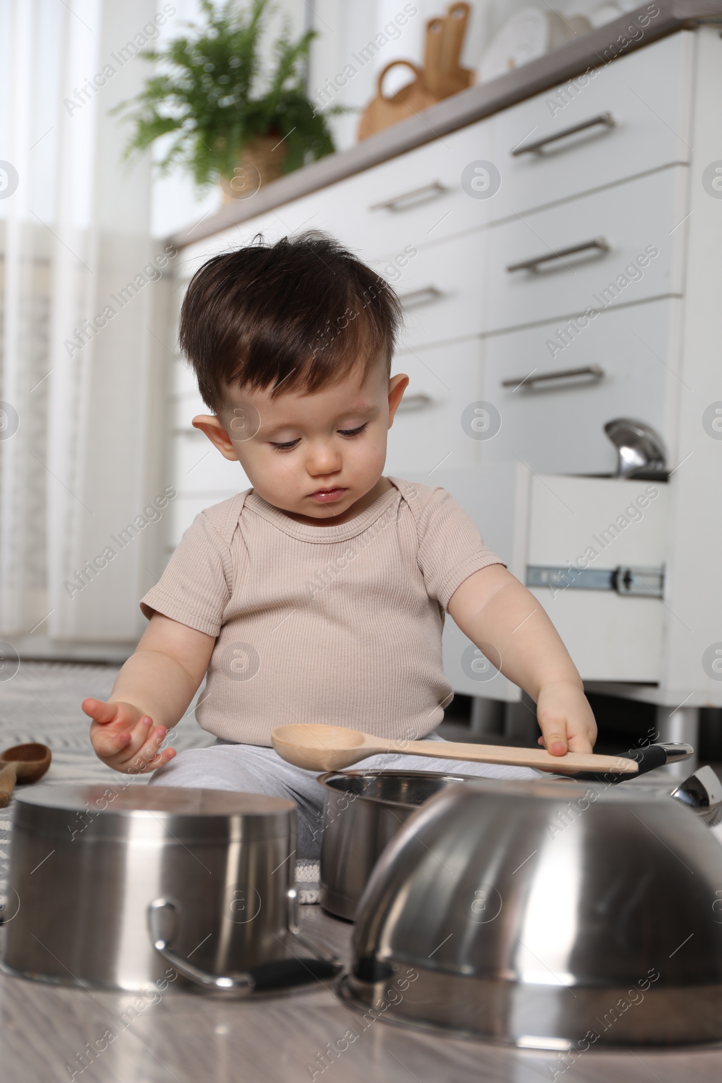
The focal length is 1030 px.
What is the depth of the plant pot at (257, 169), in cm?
252.7
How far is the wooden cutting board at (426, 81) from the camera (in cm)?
199.6
